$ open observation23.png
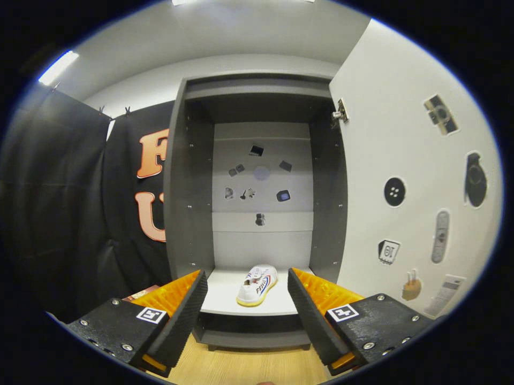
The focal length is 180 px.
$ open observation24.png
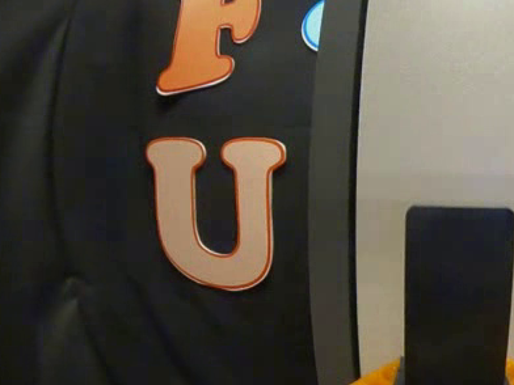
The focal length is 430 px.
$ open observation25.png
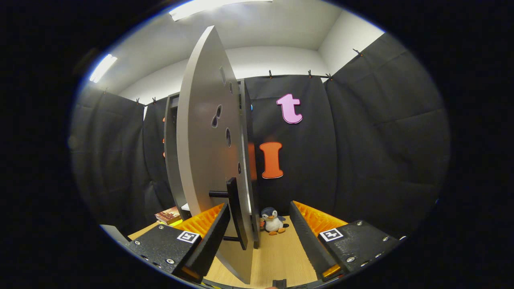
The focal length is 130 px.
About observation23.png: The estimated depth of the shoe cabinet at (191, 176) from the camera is 38.5 centimetres.
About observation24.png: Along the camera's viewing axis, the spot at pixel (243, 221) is 72.3 centimetres out.
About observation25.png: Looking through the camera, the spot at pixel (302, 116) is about 91.1 centimetres away.
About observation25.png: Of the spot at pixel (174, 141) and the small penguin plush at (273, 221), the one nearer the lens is the spot at pixel (174, 141).
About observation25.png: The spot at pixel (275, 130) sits 92.2 centimetres from the camera.
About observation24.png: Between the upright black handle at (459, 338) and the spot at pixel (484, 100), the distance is 9.5 centimetres.
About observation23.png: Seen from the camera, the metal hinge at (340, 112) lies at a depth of 28.4 centimetres.
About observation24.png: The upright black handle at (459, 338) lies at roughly 10.6 centimetres from the camera.
